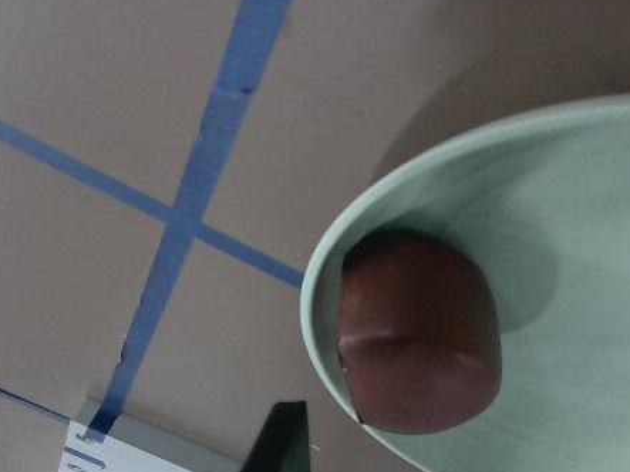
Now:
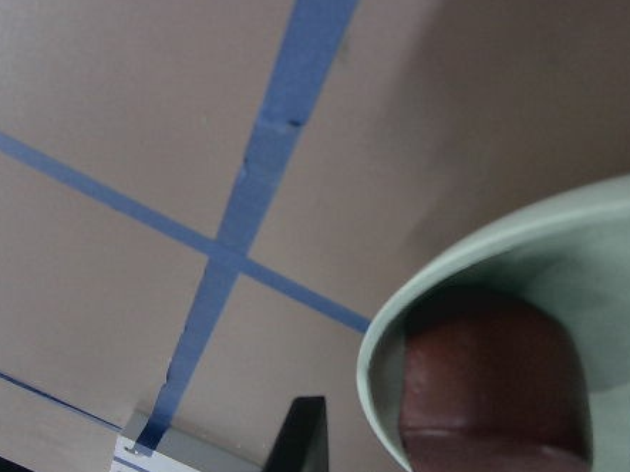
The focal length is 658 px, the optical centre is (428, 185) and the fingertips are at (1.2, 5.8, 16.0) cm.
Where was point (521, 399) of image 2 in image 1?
[436, 314]
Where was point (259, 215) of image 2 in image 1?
[213, 179]
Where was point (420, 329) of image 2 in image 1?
[353, 263]
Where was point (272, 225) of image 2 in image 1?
[225, 189]
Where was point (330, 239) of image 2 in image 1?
[278, 199]
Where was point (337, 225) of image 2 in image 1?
[284, 185]
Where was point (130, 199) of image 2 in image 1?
[93, 169]
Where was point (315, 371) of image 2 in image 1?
[265, 337]
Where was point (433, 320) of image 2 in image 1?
[364, 256]
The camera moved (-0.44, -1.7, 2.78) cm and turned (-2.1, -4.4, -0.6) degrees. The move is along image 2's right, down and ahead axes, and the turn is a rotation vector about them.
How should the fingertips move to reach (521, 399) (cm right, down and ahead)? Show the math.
In image 1: (436, 314)
Lens distortion: small
Without the rotation = (436, 314) rotated by (2.1, 4.4, 0.6) degrees = (485, 290)
Shift in y = 290 − 399 = -109 px
Pixels from centre = 290 − 185 = 105 px
Depth = (focal length × move down − pixels from centre × move ahead) / shift = (658 × (-1.7) − 105 × 2.78) / (-109) = (-1118.6 − 291.9) / (-109) = -1410.5 / (-109) = 12.9 cm
Right of the camera = (x − centre x) × depth / focal length = (521 − 428) × 12.9 / 658 = 1.8 cm
Down from the camera = (y − centre y) × depth / focal length = (399 − 185) × 12.9 / 658 = 4.2 cm
Offset = (right, down, depth) − fingertips = (1.8, 4.2, 12.9) − (1.2, 5.8, 16.0) = (0.6, -1.6, -3.1) cm
Between the fingers? no
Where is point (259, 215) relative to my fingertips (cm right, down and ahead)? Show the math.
In image 1: (213, 179)
Lens distortion: small
Without the rotation = (213, 179) rotated by (2.1, 4.4, 0.6) degrees = (268, 153)
Shift in y = 153 − 215 = -62 px
Pixels from centre = 153 − 185 = -32 px
Depth = (focal length × move down − pixels from centre × move ahead) / shift = (658 × (-1.7) − (-32) × 2.78) / (-62) = (-1118.6 − (-88.96)) / (-62) = -1029.64 / (-62) = 16.6 cm
Right of the camera = (x − centre x) × depth / focal length = (259 − 428) × 16.6 / 658 = -4.3 cm
Down from the camera = (y − centre y) × depth / focal length = (215 − 185) × 16.6 / 658 = 0.8 cm
Offset = (right, down, depth) − fingertips = (-4.3, 0.8, 16.6) − (1.2, 5.8, 16.0) = (-5.5, -5.0, 0.6) cm
Between the fingers? no
